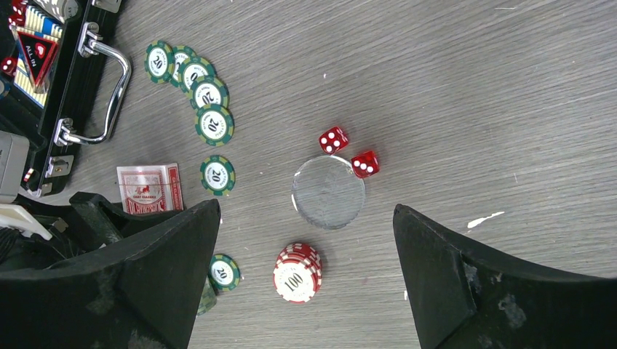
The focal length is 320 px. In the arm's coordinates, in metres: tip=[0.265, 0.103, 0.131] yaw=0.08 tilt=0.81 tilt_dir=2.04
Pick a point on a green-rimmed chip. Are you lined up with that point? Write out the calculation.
Green-rimmed chip: at (217, 171)
Spot straight below the gripper: (356, 178)
Gap right in the picture ≈ -0.139 m
Gap up in the picture ≈ -0.003 m
Picture right, in the arm's axes = (cos(yaw), sin(yaw)) = (cos(0.08), sin(0.08)) = (0.997, 0.080)
Picture up, in the arm's axes = (-sin(yaw), cos(yaw)) = (-0.080, 0.997)
Move = gap right · picture right + gap up · picture up = -0.139 · (0.997, 0.080) + (-0.003) · (-0.080, 0.997) = (-0.138, -0.014) m
Target = tip + move = (0.265, 0.103) + (-0.138, -0.014) = (0.127, 0.089) m
Length of the move = √((-0.138)² + (-0.014)²) = 0.139 m
Lined up (within 0.02 m)? 0.139 ≥ 0.02, so no
